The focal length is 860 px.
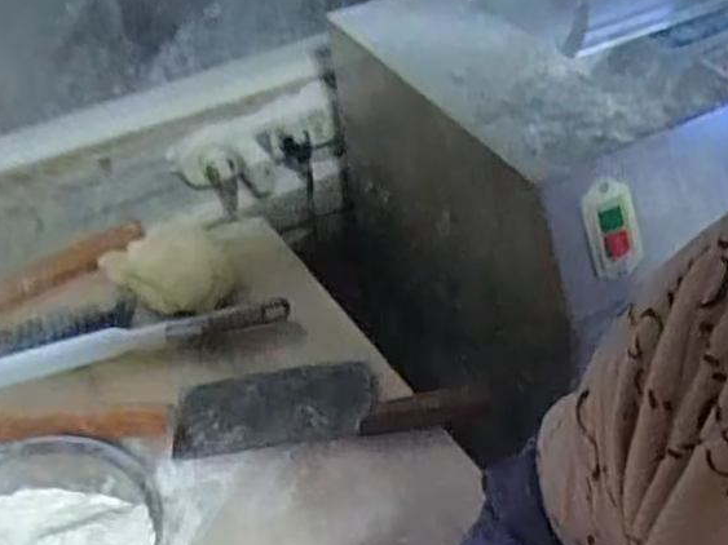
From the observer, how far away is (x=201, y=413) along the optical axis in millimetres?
789

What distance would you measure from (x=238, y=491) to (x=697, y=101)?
50.5 cm

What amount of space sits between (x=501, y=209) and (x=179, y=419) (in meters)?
0.342

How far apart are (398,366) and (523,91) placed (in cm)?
27.0

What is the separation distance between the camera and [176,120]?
93.5 cm

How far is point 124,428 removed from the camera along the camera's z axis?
30.08 inches

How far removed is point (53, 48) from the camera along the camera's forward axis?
2.788 feet

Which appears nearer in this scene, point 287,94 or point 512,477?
point 512,477

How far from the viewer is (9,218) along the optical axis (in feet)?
2.936

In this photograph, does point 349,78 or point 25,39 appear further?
point 349,78

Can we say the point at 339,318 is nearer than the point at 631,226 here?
No

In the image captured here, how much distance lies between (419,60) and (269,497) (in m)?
0.392

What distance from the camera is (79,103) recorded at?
890 millimetres

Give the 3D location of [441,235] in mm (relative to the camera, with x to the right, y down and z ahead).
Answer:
(69, -31, 744)

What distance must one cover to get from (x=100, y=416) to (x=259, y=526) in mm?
177

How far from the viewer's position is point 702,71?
0.744m

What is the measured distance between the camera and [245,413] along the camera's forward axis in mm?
783

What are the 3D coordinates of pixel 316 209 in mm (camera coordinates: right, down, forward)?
(-52, -72, 1039)

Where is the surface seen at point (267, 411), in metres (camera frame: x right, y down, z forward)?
(-0.084, 0.125, 0.781)

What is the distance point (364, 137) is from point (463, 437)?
337mm

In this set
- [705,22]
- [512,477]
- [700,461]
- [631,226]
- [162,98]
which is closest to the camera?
[700,461]

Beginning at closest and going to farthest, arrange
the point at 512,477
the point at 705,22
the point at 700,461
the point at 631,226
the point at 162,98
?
1. the point at 700,461
2. the point at 512,477
3. the point at 631,226
4. the point at 705,22
5. the point at 162,98

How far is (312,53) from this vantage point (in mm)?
968
